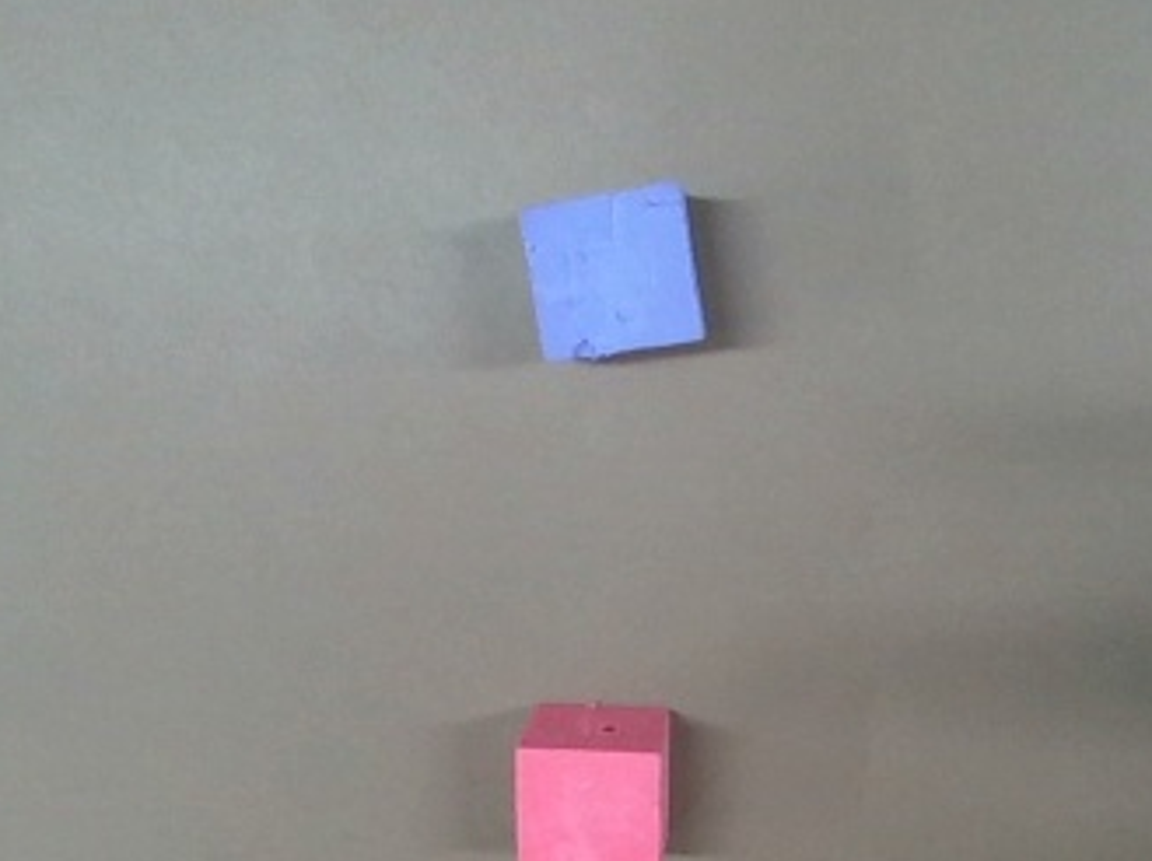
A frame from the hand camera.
Toward the pinkish-red block at (590, 757), does the purple-blue block at (614, 257) need to move up or down in the image?
A) up B) down
B)
Quick check: is the purple-blue block at (614, 257) more than 10 centimetres wide?
A) Yes B) No
B)
